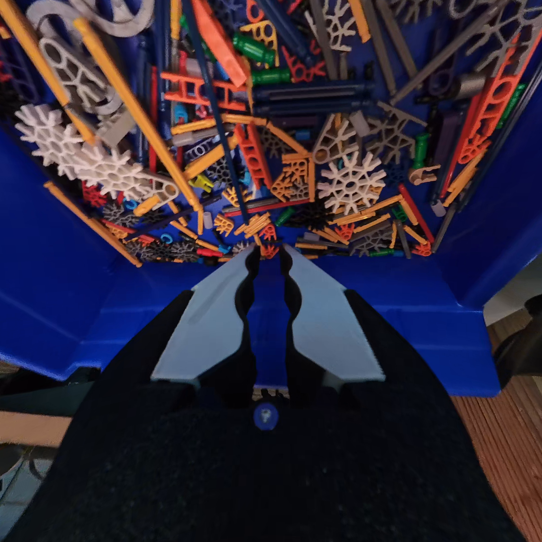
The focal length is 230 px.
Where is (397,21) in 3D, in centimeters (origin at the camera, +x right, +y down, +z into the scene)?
(5.0, -10.0, 9.1)

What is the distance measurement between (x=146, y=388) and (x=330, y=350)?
0.053 metres

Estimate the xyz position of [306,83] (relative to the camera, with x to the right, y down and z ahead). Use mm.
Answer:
(16, -86, 104)

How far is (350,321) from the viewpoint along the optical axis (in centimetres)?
8.0

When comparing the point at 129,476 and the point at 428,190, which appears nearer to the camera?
the point at 129,476

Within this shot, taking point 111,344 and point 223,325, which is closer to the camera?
point 223,325

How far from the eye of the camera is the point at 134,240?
0.606 ft

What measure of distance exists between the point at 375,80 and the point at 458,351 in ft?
0.510

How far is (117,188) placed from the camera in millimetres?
139

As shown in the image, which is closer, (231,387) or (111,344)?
(231,387)

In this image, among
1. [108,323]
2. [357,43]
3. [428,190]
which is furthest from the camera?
[108,323]

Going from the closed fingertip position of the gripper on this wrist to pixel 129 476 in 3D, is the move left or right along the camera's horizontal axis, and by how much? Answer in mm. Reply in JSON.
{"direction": "left", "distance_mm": 27}

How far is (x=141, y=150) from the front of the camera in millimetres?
123

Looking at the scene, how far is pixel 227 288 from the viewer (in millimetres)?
96

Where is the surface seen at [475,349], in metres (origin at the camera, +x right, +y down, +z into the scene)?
(0.124, 0.048, 0.138)

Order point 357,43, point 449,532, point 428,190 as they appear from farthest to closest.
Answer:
point 428,190 → point 357,43 → point 449,532

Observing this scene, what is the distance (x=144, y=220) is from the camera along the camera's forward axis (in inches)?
6.72

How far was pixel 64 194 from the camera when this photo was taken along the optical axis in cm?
14.7

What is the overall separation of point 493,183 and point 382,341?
0.123 m

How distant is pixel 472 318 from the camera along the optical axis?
0.488 feet

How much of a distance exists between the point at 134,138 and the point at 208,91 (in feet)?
0.185

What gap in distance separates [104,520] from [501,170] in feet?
0.639

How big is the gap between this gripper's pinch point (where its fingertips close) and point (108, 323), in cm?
13.9

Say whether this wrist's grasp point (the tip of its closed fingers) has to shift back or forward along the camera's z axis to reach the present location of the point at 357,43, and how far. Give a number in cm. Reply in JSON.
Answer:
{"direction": "back", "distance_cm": 5.4}

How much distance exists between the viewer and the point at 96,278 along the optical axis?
180 mm

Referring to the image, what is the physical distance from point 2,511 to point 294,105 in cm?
713.3

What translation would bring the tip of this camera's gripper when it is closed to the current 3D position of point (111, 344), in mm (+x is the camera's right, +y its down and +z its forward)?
(-115, 68, 13)
